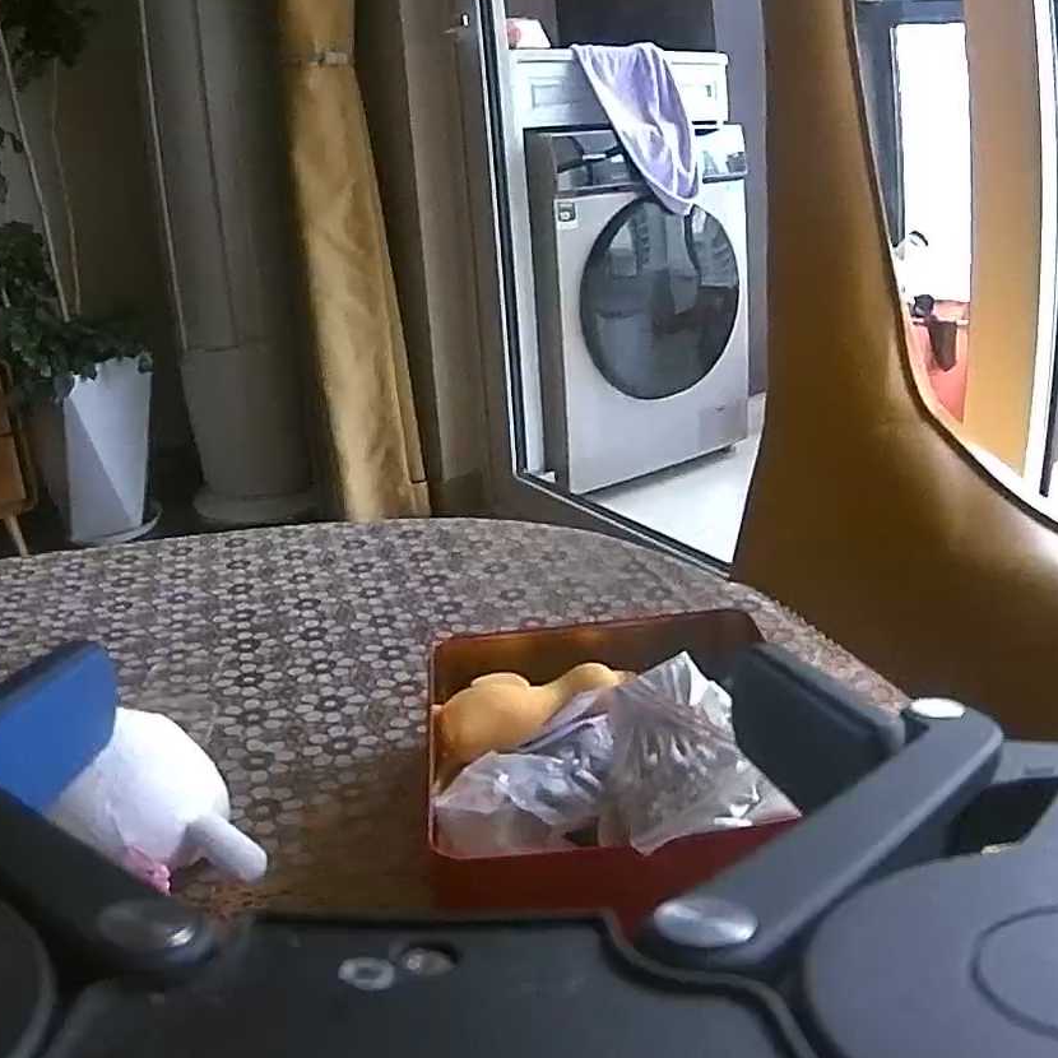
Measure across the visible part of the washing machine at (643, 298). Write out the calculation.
True span ≈ 68.6 cm
Edge pixels: (637, 171), (652, 470)
Apparent span = √((652 - 637)² + (470 - 171)²) = 299 px
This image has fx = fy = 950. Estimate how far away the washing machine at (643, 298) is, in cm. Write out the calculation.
Depth = focal length · true span / apparent span = 950 · 68.6 / 299 = 218.0 cm
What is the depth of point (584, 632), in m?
0.493
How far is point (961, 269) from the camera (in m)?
2.397
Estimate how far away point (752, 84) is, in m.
2.193
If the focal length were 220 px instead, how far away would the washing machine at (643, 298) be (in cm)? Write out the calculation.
Depth = focal length · true span / apparent span = 220 · 68.6 / 299 = 50.5 cm
